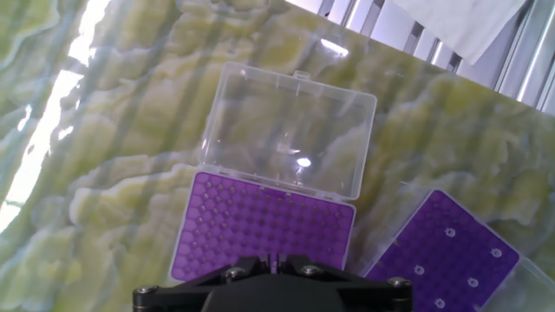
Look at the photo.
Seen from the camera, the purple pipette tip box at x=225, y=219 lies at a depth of 0.28 metres.
